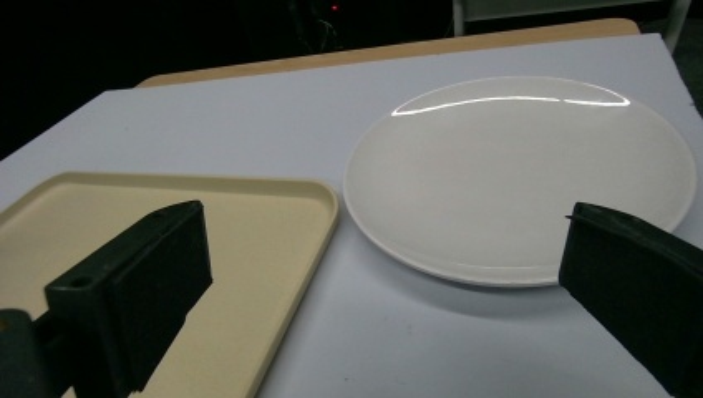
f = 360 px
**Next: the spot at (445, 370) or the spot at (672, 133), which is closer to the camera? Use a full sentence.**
When the spot at (445, 370) and the spot at (672, 133) are compared by distance to the camera, the closer is the spot at (445, 370).

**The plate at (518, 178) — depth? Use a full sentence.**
The plate at (518, 178) sits 23.2 centimeters from the camera.

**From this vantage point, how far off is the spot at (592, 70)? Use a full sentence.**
The camera sees the spot at (592, 70) at a depth of 31.0 centimeters.

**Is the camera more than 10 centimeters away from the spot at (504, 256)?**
Yep

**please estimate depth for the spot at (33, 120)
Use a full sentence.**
Relative to the camera, the spot at (33, 120) sits at a depth of 97.6 centimeters.

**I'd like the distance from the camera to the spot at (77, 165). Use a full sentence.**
Relative to the camera, the spot at (77, 165) sits at a depth of 43.8 centimeters.

